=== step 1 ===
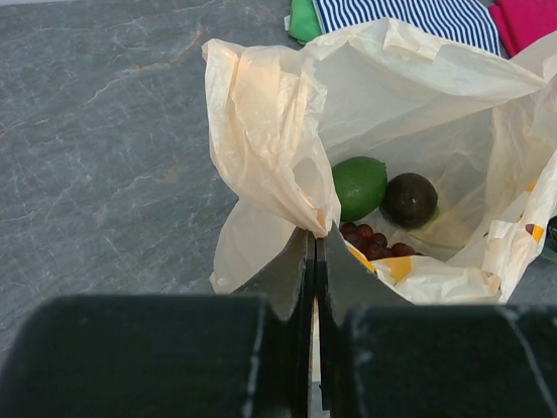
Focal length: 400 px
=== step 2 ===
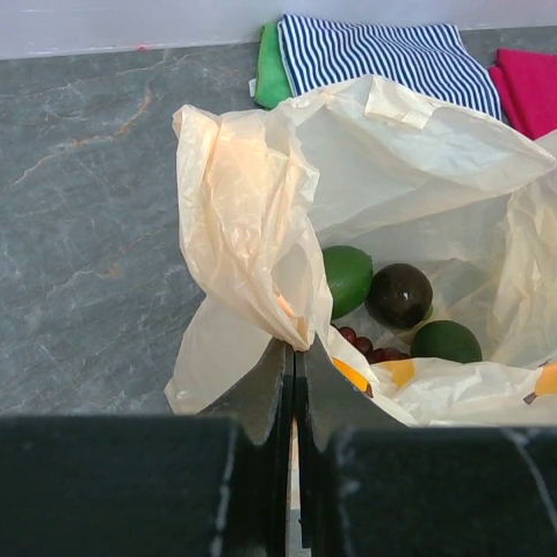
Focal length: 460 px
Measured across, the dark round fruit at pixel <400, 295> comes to 59 mm.
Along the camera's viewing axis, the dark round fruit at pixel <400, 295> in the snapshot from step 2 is 428 mm out.
